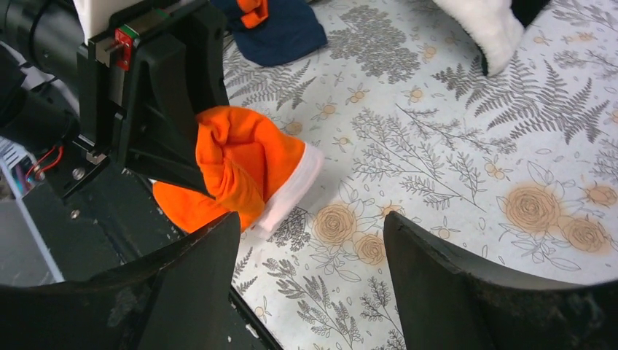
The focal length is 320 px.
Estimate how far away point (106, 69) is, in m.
0.149
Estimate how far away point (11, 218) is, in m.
0.374
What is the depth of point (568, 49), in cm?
31.9
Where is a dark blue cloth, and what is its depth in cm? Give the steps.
Pixel: (288, 36)
Opposite edges: (238, 47), (315, 17)
Size in the image = sqrt((315 - 238)**2 + (47 - 17)**2) = 83 px
Actual size ~ 10.1 cm
Depth = focal length * actual size / size in the image = 320 * 10.1 / 83 = 38.9 cm
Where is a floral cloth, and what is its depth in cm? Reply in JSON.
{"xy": [475, 153], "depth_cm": 29.7}
